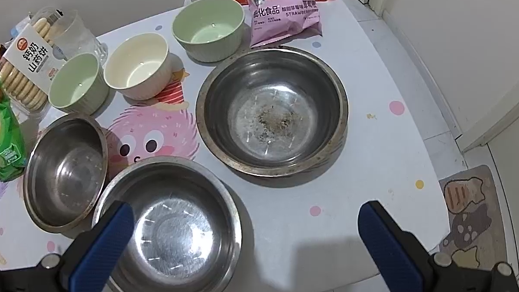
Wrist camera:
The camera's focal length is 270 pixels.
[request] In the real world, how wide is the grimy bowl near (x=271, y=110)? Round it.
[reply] 18 centimetres
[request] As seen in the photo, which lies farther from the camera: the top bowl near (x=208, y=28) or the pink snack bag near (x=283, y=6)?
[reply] The top bowl
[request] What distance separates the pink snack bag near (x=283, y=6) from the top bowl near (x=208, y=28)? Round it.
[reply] 15 centimetres
